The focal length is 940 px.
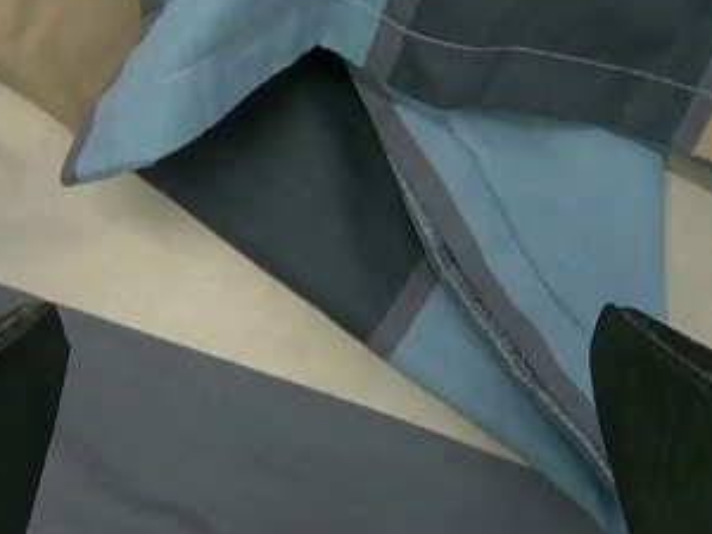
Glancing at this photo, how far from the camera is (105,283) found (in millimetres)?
296

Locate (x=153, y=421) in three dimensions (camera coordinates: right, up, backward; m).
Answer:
(-0.064, -0.048, -0.295)

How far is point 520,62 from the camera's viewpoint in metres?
0.267

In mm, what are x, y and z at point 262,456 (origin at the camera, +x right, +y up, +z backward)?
(-29, -58, -295)

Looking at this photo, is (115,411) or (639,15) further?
(115,411)

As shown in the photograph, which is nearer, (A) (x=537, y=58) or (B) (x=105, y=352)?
(A) (x=537, y=58)

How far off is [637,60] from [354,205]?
0.096m

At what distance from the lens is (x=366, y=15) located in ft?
0.823

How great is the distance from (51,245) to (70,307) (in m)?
0.021

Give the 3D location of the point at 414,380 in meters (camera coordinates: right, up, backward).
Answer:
(0.018, -0.035, -0.293)

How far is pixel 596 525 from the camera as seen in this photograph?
295 mm

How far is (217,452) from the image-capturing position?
11.60 inches

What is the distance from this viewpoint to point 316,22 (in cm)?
25.4

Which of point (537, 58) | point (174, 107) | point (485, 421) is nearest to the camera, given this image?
point (174, 107)

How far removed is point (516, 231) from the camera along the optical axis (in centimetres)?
28.2

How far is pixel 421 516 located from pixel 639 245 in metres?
0.107

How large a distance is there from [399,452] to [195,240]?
92mm

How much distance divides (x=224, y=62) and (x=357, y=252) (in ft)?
0.258

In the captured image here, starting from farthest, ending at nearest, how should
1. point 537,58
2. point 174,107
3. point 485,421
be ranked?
point 485,421 → point 537,58 → point 174,107

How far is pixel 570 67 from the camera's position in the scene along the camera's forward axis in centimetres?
27.7

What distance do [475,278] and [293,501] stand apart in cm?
8.9

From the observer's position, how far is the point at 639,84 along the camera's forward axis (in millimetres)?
287

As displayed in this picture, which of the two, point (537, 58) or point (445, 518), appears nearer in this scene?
point (537, 58)
